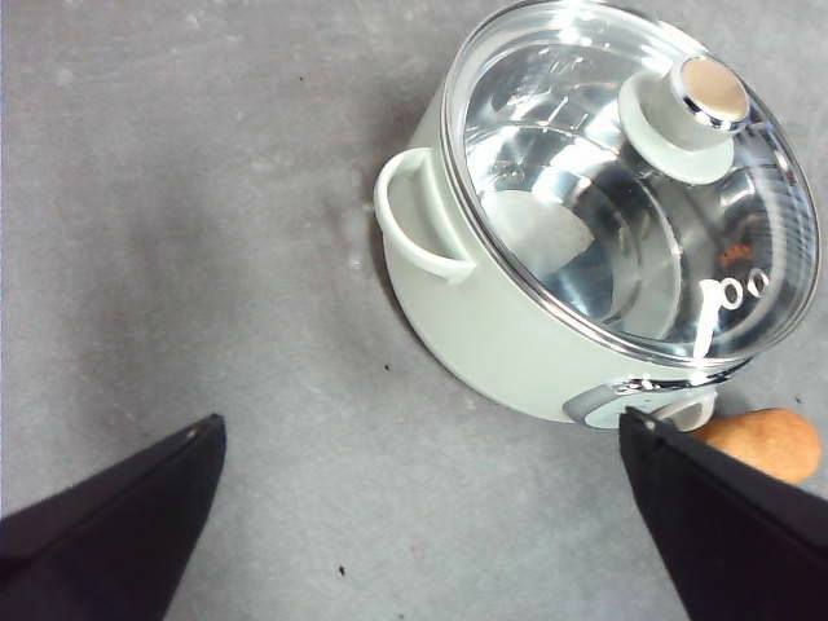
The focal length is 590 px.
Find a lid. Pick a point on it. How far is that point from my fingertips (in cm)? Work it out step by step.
Where the fingertips would meet: at (423, 429), depth: about 13.3 cm
Lid: at (628, 180), depth: about 43.6 cm
Ahead = object depth - fingertip depth = 43.6 - 13.3 = 30.3 cm
Right of the fingertips: about 15.1 cm
Down from the fingertips: about -12.4 cm
Straight-line distance = sqrt(ahead^2 + right^2 + down^2) = sqrt(30.3^2 + 15.1^2 + (-12.4)^2) = 36.1 cm
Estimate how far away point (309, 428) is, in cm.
35.7
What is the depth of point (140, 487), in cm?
9.7
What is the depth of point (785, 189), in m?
0.370
